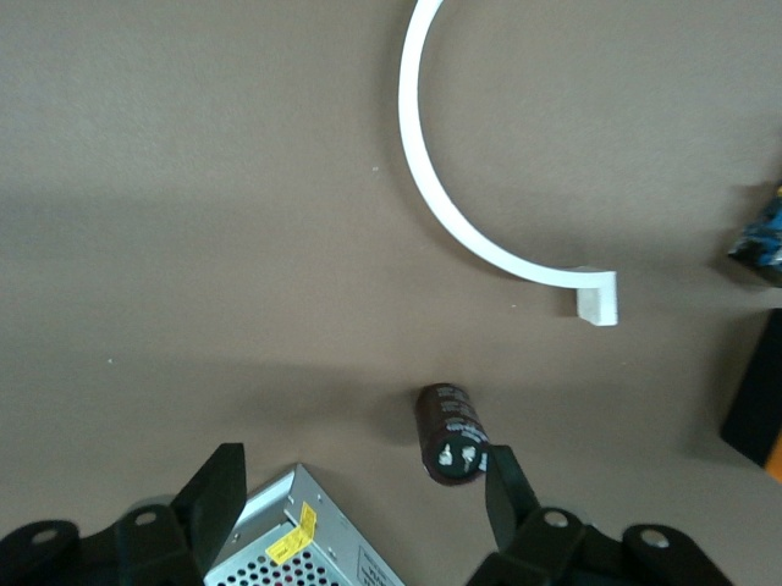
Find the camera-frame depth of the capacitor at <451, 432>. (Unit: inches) 8 inches.
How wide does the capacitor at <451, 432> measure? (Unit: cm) 3 centimetres.
